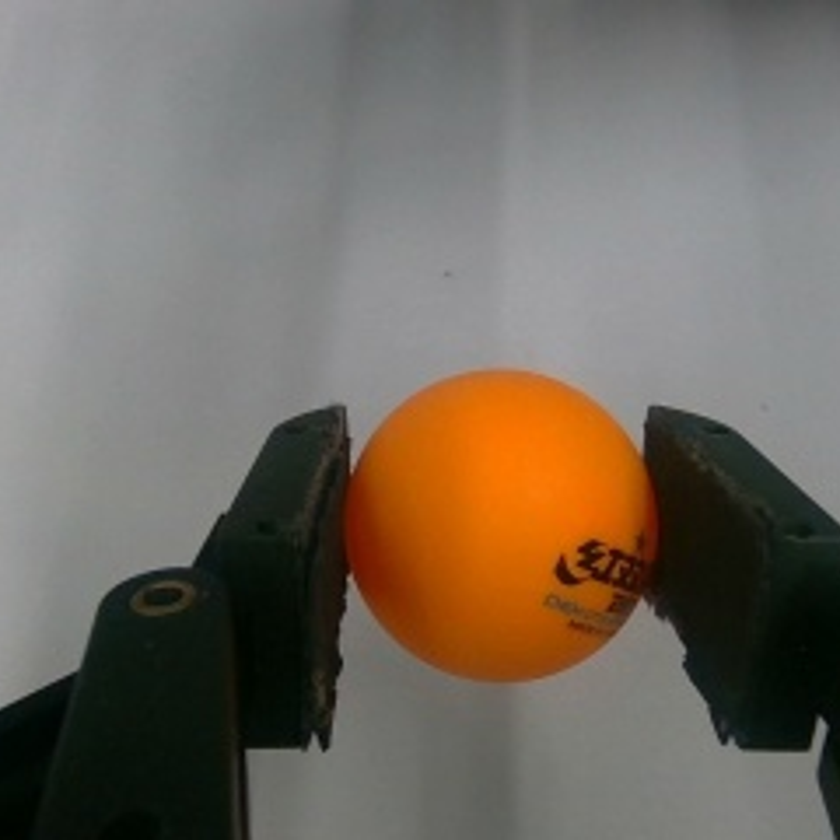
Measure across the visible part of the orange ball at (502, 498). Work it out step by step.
Real size ≈ 3.5 cm
Edges: (502, 372), (502, 680)
Size in the image = 680 - 372 = 308 px
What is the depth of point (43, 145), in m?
0.20
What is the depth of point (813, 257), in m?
0.18
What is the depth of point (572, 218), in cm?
18.6
